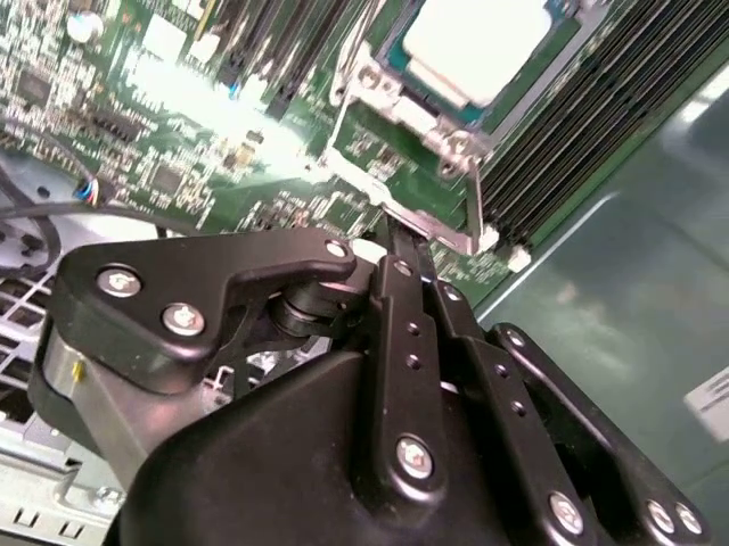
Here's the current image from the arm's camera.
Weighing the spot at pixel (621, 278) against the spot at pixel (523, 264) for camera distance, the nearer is the spot at pixel (621, 278).
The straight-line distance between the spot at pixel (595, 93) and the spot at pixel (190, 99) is 16.5 cm.
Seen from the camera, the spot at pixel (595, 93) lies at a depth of 18.3 cm.
